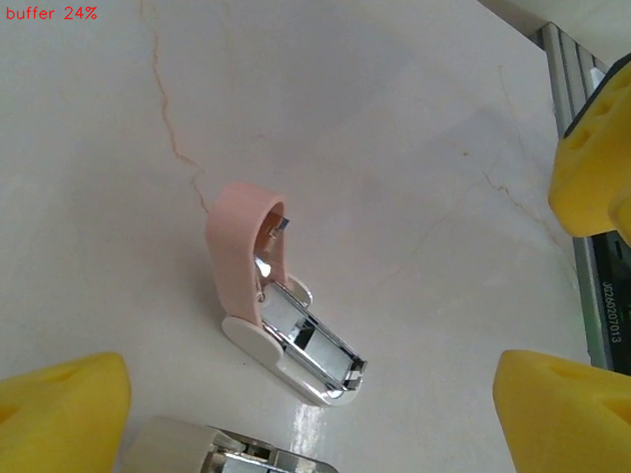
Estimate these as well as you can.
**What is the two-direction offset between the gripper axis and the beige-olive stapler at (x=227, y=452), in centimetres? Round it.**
3 to the left and 6 down

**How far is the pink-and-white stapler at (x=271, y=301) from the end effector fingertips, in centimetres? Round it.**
7

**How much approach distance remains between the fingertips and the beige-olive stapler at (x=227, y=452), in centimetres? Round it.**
2

